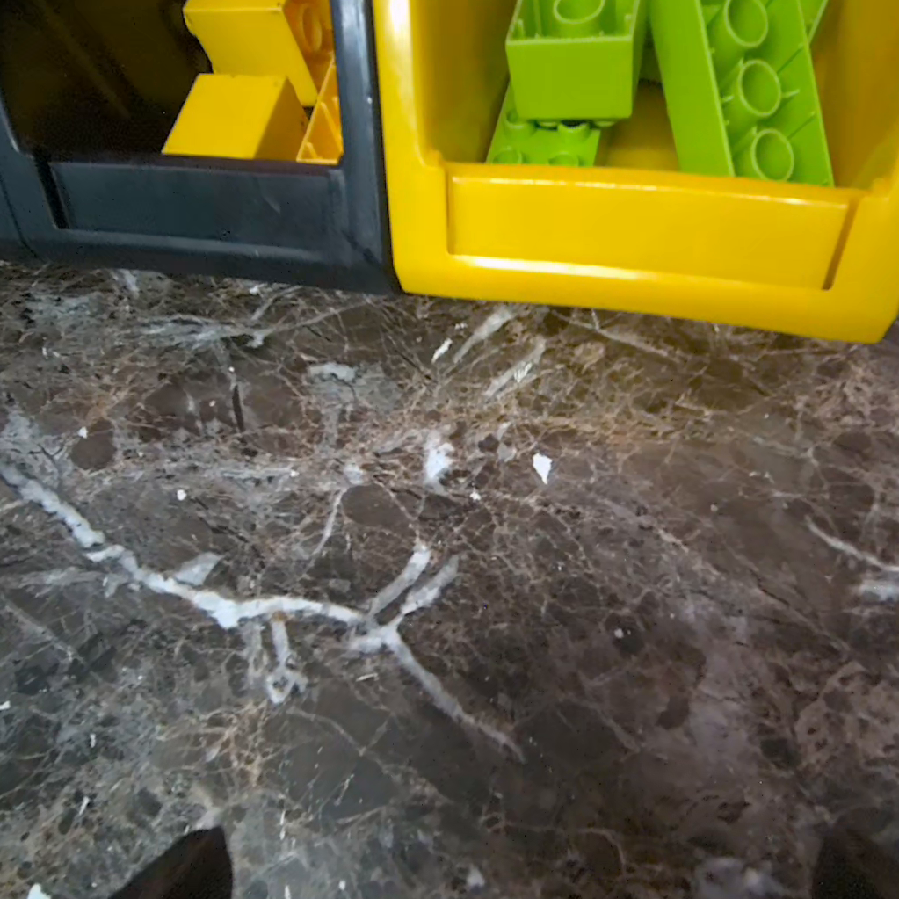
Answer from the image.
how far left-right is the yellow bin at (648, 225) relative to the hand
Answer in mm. To be in line with the yellow bin at (648, 225), the fingertips should slide 32 mm to the right.
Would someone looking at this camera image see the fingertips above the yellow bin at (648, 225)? No.
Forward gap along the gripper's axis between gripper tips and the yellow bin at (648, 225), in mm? The gripper's remaining advance to be level with the yellow bin at (648, 225) is 88 mm.
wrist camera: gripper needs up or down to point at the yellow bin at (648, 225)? To line up on the yellow bin at (648, 225), the camera view shows the gripper should go up.
